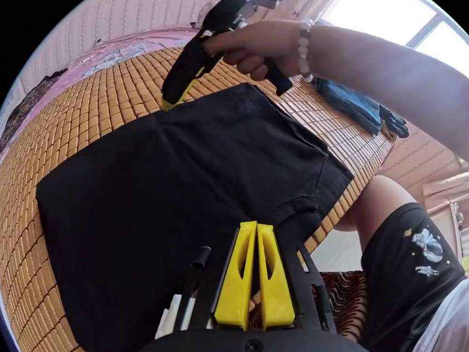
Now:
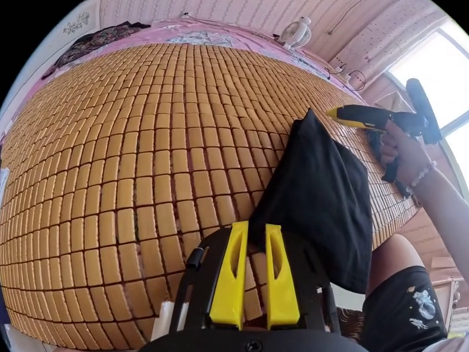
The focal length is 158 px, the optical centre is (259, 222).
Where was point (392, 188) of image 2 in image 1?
[357, 129]
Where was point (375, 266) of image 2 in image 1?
[362, 218]
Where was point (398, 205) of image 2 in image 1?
[369, 144]
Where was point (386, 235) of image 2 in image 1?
[364, 181]
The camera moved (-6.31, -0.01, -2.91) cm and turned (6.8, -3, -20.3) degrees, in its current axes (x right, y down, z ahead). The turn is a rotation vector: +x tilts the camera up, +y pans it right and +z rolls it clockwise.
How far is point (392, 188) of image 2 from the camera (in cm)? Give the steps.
Same point in image 1: (357, 129)
Lens distortion: too large to triangulate
Estimated depth ≈ 47.8 cm
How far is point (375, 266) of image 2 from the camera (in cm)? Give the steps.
Same point in image 1: (362, 218)
Lens distortion: too large to triangulate
Estimated depth ≈ 35.9 cm
